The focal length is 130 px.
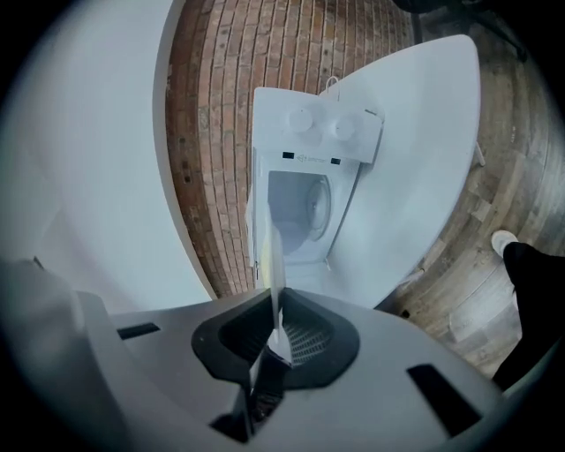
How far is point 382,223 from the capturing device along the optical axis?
9.27 inches

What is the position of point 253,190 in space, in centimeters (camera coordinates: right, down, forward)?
(-6.1, -7.4, 27.5)

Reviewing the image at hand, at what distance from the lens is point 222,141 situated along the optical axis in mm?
526

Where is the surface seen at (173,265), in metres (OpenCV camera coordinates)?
(-0.722, 0.269, 0.718)

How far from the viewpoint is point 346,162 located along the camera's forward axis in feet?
0.86

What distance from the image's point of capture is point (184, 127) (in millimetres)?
451

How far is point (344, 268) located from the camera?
36.2 cm

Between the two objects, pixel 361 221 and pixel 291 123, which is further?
pixel 361 221

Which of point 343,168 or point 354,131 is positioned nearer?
point 354,131

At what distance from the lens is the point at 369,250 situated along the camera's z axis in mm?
272

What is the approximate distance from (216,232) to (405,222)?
88.5 centimetres

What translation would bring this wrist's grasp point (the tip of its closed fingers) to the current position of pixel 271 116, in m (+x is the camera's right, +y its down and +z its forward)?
(-0.010, -0.224, 0.068)

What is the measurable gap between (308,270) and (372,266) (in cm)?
20.7

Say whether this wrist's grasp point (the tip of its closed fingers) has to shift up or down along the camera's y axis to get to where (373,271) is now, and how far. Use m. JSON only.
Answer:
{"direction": "down", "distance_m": 0.051}

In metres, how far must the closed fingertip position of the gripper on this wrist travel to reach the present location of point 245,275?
1.10

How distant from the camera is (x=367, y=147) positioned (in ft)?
0.71

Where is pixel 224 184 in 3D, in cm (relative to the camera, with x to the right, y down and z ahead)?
(-29.9, -21.0, 64.0)

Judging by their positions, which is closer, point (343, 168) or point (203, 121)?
point (343, 168)

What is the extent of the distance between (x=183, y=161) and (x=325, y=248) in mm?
755

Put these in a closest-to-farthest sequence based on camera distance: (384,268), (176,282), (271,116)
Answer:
(271,116) < (384,268) < (176,282)

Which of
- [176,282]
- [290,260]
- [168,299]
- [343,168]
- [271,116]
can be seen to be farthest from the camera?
[168,299]

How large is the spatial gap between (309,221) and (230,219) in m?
0.48

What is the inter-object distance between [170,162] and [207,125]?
0.874ft

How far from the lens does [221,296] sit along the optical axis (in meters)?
1.25

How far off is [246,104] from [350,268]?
2.427ft

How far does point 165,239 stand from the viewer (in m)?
0.60

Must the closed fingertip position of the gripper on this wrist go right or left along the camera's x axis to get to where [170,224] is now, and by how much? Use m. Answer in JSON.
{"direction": "left", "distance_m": 0.563}
